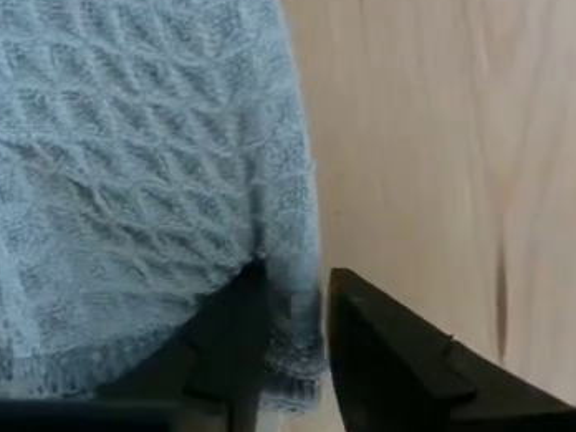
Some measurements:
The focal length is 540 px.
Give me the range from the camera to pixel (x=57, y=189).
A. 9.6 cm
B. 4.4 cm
A.
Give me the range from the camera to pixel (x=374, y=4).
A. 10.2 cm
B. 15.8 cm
A.
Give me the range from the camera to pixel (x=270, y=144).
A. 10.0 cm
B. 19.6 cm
A.
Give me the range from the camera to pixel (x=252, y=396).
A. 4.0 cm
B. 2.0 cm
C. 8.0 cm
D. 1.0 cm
C.
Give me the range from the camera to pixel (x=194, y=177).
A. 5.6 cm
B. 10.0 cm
B.
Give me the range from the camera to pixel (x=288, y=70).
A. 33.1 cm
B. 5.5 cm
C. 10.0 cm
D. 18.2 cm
C.
